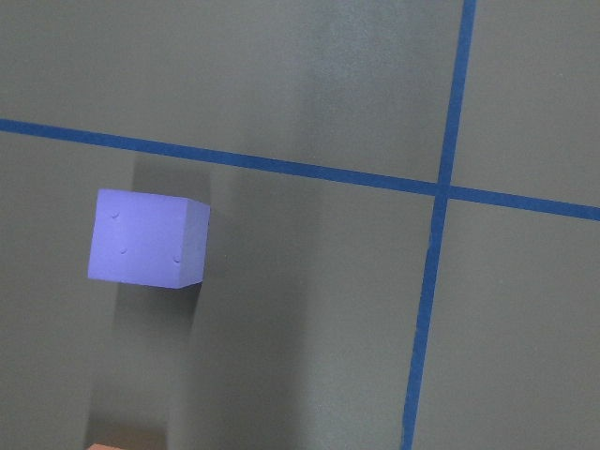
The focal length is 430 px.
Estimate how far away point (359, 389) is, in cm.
33.3
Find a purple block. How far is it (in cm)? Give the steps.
Pixel: (148, 241)
Edge pixels: (93, 233), (205, 246)
Size in pixels = √((205 - 93)² + (246 - 233)²) = 113 px
Physical size ≈ 7.9 cm
Depth = focal length · physical size / size in pixels = 430 · 7.9 / 113 = 30.1 cm
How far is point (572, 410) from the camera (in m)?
0.326
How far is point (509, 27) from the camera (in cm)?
34.0
